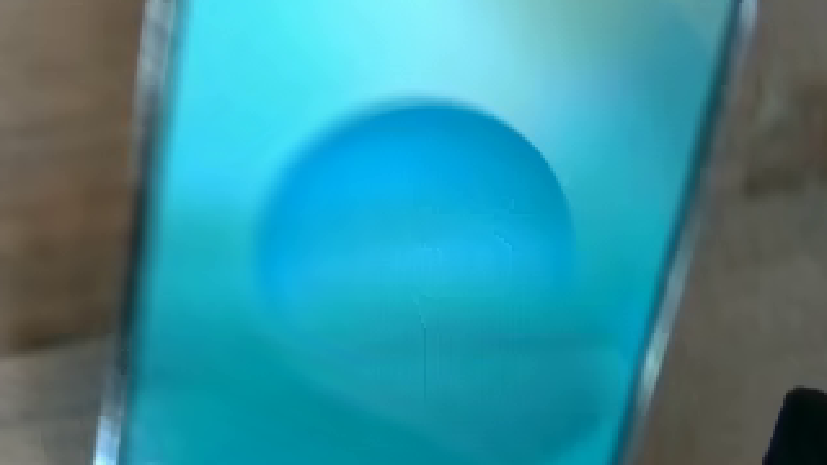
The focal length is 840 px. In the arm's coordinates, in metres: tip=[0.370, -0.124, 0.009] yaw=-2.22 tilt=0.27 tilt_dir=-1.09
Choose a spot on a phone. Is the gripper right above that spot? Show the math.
Phone: pixel (440, 50)
Going straight down, the gripper lands at: (348, 357)
Gap right in the image ≈ 0.011 m
Gap up in the image ≈ 0.041 m
Image right, in the arm's axes = (cos(yaw), sin(yaw)) = (cos(-2.22), sin(-2.22)) = (-0.605, -0.797)
Image up, in the arm's axes = (-sin(yaw), cos(yaw)) = (0.797, -0.605)
Move = gap right × image right + gap up × image up = 0.011 × (-0.605, -0.797) + 0.041 × (0.797, -0.605) = (0.026, -0.034) m
Target = tip + move = (0.370, -0.124) + (0.026, -0.034) = (0.396, -0.158) m
Distance to move = √(0.026² + (-0.034)²) = 0.043 m
Lined up (within 0.02 m)? 0.043 ≥ 0.02, so no
